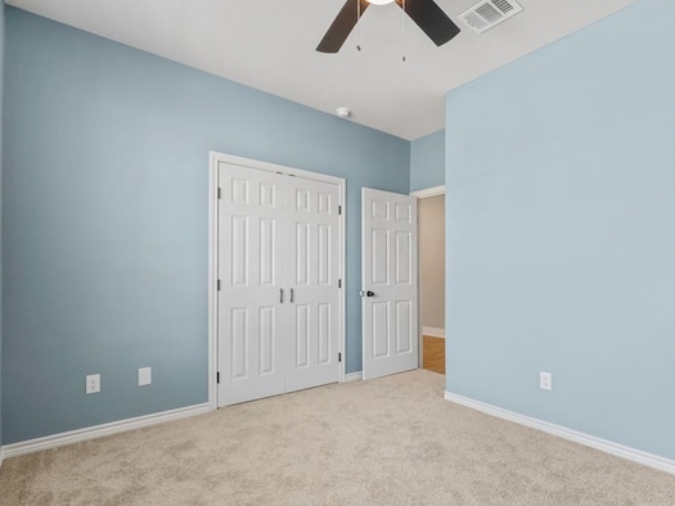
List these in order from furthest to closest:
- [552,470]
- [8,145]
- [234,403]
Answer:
[234,403], [8,145], [552,470]

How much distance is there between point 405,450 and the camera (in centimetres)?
231

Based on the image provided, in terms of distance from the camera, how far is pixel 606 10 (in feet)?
7.52

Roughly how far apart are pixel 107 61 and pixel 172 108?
480 millimetres

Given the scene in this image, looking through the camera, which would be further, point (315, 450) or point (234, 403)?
point (234, 403)

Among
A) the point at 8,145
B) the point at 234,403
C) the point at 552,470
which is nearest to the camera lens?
the point at 552,470

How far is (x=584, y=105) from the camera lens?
2445 millimetres

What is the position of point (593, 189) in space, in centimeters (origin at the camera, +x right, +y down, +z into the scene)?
(166, -41, 238)

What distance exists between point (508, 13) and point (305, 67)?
4.88 feet

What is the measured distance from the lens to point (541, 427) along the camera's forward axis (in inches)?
101

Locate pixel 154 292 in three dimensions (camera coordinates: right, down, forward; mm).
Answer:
(-1336, 291, 2858)

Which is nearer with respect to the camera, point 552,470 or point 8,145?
point 552,470

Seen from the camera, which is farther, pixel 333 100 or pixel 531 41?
pixel 333 100

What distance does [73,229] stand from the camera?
2583mm

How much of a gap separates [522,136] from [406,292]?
2107mm

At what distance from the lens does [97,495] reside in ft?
6.30

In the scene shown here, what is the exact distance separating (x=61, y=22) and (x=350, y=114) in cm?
233

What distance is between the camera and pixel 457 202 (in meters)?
3.25

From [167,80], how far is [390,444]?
308 centimetres

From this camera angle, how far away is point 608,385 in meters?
2.26

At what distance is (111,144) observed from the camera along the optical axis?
2.74m

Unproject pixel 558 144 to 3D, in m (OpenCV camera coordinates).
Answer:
(1.54, -0.75, 2.57)

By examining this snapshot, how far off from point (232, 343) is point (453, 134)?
2.61 m
